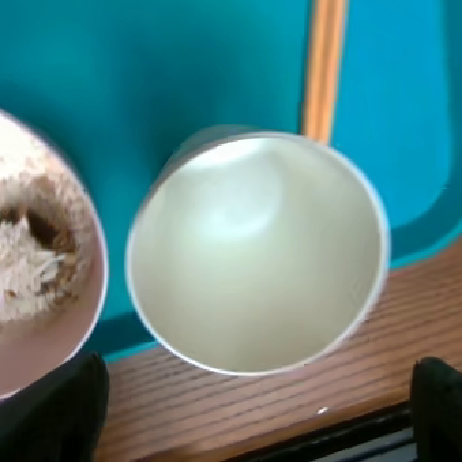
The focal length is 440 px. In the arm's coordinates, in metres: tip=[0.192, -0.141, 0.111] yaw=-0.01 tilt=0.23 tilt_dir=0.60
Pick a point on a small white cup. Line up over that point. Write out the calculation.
Small white cup: at (237, 183)
Spot straight below the gripper: (211, 207)
Error right in the picture ≈ 0.010 m
Error up in the picture ≈ 0.017 m
Picture right, in the arm's axes = (cos(yaw), sin(yaw)) = (cos(-0.01), sin(-0.01)) = (1.000, -0.010)
Picture up, in the arm's axes = (-sin(yaw), cos(yaw)) = (0.010, 1.000)
Move = error right · picture right + error up · picture up = 0.010 · (1.000, -0.010) + 0.017 · (0.010, 1.000) = (0.010, 0.017) m
New position = tip + move = (0.192, -0.141) + (0.010, 0.017) = (0.202, -0.124) m
Length of the move = √(0.010² + 0.017²) = 0.01972 m
Lined up to begin with (within 0.02 m)? 0.01972 < 0.02, so yes
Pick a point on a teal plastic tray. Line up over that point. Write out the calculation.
Teal plastic tray: at (128, 59)
Spot straight below the gripper: (211, 207)
Error right in the picture ≈ -0.032 m
Error up in the picture ≈ 0.066 m
Picture right, in the arm's axes = (cos(yaw), sin(yaw)) = (cos(-0.01), sin(-0.01)) = (1.000, -0.010)
Picture up, in the arm's axes = (-sin(yaw), cos(yaw)) = (0.010, 1.000)
Move = error right · picture right + error up · picture up = -0.032 · (1.000, -0.010) + 0.066 · (0.010, 1.000) = (-0.031, 0.066) m
New position = tip + move = (0.192, -0.141) + (-0.031, 0.066) = (0.161, -0.075) m
Length of the move = √((-0.031)² + 0.066²) = 0.073 m
Lined up to begin with (within 0.02 m)? 0.073 ≥ 0.02, so no
